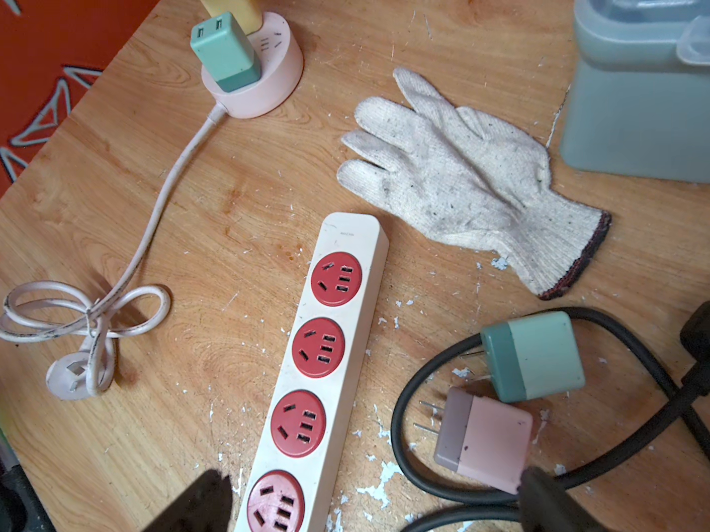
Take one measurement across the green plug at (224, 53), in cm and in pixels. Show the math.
Real span ≈ 4.4 cm
Edge pixels: (204, 66), (247, 40)
Apparent span = sqrt((247 - 204)^2 + (66 - 40)^2) = 50 px
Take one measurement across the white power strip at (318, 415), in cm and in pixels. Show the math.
Real span ≈ 5.1 cm
Edge pixels: (271, 403), (348, 424)
Apparent span = sqrt((348 - 271)^2 + (424 - 403)^2) = 80 px
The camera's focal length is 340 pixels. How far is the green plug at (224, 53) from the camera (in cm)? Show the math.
Depth = focal length * real span / apparent span = 340 * 4.4 / 50 = 29.9 cm
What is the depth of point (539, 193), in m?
0.232
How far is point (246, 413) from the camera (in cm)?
25.2
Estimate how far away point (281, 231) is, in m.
0.294
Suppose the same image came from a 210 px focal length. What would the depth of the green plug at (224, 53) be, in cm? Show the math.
Depth = focal length * real span / apparent span = 210 * 4.4 / 50 = 18.5 cm
